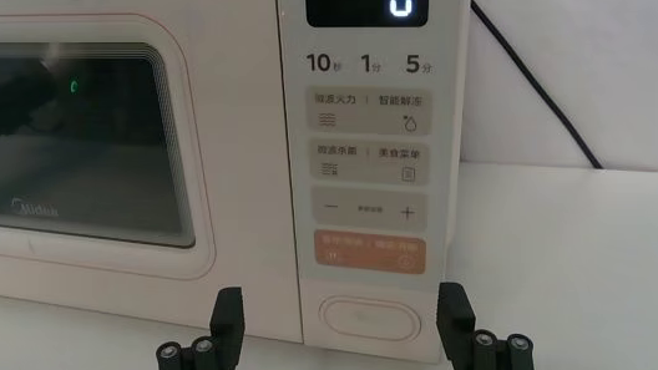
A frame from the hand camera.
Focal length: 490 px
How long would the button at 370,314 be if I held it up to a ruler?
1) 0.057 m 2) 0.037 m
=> 1
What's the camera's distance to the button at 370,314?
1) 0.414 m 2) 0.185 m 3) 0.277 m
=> 3
